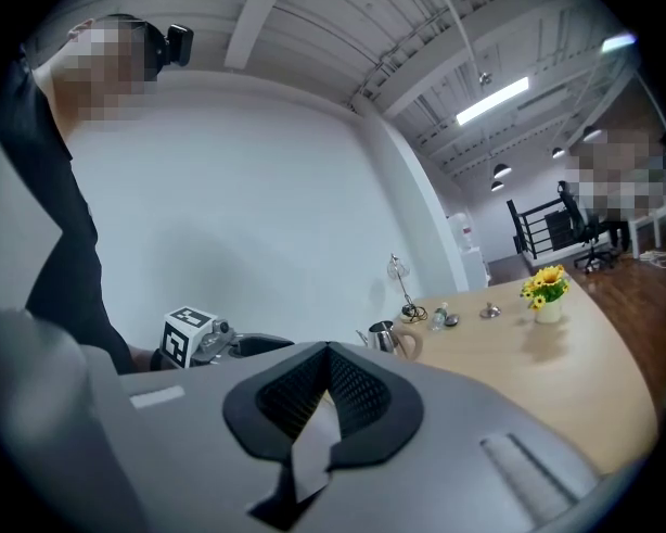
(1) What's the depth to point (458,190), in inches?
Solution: 178.2 inches
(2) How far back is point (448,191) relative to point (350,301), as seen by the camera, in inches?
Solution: 106.3 inches
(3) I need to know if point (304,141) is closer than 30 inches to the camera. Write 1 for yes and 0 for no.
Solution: 0
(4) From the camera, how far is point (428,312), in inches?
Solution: 34.5 inches
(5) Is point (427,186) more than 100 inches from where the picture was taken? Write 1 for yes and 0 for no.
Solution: 0
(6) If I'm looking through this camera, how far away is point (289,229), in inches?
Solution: 29.0 inches
